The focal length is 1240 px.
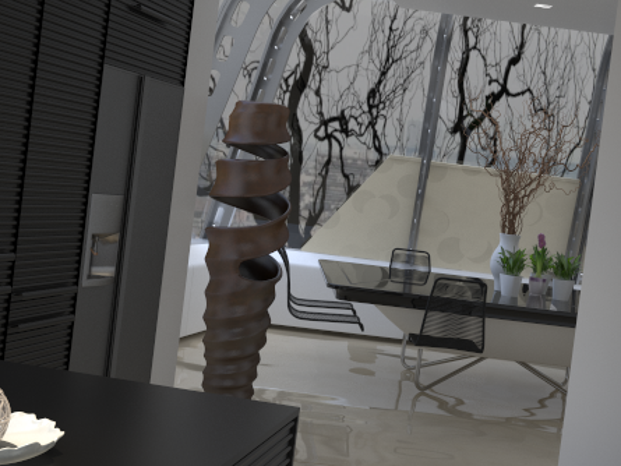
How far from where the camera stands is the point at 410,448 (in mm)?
6904

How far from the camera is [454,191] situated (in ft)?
38.5

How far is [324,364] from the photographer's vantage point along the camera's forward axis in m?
9.66

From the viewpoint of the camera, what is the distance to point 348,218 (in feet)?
38.8

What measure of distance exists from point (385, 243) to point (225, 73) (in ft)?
9.33

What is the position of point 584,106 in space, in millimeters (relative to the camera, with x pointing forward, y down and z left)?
(11513, -1180, -2557)

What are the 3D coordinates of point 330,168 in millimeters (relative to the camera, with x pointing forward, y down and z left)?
(11740, -616, -187)

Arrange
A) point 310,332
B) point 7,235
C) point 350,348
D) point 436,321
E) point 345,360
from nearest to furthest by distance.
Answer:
point 7,235
point 436,321
point 345,360
point 350,348
point 310,332

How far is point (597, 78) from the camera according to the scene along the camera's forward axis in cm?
1140

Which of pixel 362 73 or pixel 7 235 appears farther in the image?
pixel 362 73

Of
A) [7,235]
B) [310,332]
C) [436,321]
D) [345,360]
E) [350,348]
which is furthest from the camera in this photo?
[310,332]

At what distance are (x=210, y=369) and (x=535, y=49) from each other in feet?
18.1

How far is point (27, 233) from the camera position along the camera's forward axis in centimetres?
475

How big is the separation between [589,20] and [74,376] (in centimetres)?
719

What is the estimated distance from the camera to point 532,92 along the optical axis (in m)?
11.5

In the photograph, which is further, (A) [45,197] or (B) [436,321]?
(B) [436,321]

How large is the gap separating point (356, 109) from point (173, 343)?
212 inches

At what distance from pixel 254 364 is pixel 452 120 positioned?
16.5 ft

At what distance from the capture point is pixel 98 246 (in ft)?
18.3

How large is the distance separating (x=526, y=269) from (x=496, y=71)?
6.47 ft

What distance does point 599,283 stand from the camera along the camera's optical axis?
483cm

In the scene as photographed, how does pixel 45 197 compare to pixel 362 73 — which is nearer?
pixel 45 197

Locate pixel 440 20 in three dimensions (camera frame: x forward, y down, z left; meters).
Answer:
(11.17, -1.93, -1.18)
